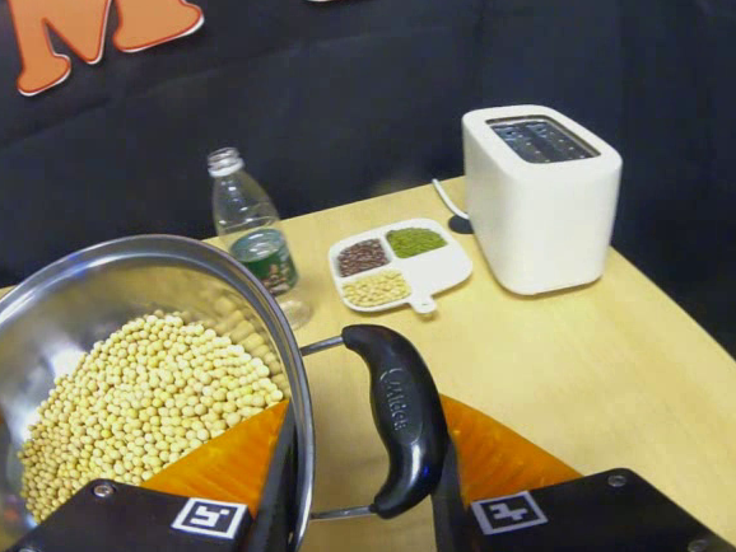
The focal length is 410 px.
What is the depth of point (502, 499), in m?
0.064
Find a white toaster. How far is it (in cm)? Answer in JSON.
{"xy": [539, 167], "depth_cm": 32.3}
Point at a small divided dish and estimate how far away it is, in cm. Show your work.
Location: (437, 269)
Endpoints: (336, 289), (464, 253)
Span in the image = √((464 - 336)² + (289 - 253)²) = 133 px
True span ≈ 15.7 cm
Distance from the camera = focal length · true span / span in the image = 410 · 15.7 / 133 = 48.4 cm
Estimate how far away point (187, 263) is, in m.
0.193
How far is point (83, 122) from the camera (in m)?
0.570
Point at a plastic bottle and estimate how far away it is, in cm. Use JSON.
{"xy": [245, 211], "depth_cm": 35.8}
